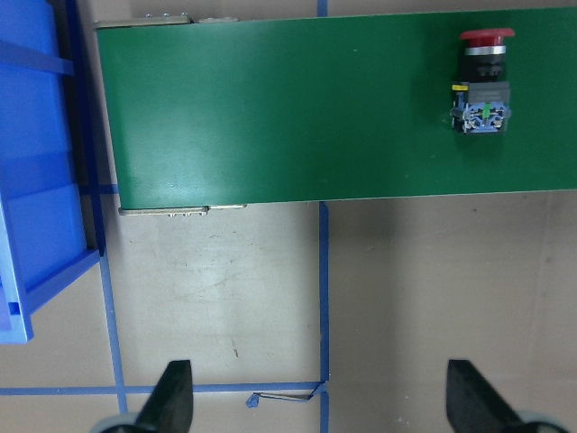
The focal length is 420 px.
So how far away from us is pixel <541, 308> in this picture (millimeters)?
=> Roughly 479mm from the viewpoint.
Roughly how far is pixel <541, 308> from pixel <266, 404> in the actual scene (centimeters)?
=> 33.8cm
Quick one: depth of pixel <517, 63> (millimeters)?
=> Pixel <517, 63> sits about 359mm away.
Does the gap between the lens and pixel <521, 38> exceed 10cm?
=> yes
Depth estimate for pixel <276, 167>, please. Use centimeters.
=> Roughly 37.4cm from the viewpoint.
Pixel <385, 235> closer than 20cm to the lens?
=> no
